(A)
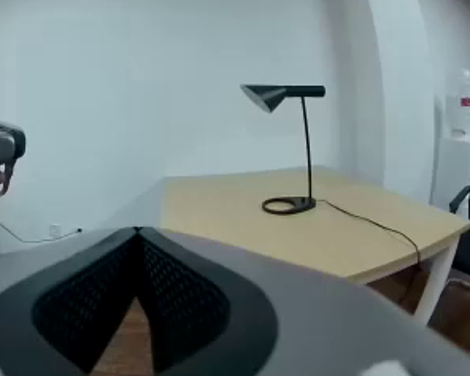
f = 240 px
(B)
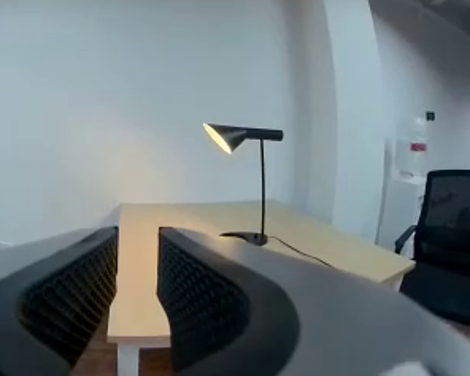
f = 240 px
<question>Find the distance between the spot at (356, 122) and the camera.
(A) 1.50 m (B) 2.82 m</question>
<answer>A</answer>
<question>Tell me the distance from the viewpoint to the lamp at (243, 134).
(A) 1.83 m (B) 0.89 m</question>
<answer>B</answer>
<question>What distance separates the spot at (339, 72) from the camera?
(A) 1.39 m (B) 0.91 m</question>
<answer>A</answer>
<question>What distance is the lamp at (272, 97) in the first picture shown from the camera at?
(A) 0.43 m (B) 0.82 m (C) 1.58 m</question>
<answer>B</answer>
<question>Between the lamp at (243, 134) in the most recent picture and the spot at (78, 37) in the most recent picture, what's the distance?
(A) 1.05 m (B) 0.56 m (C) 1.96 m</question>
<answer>A</answer>
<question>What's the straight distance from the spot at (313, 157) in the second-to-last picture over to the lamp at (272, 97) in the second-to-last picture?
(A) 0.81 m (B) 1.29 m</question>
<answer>A</answer>
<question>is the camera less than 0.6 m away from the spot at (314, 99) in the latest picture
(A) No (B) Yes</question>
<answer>A</answer>
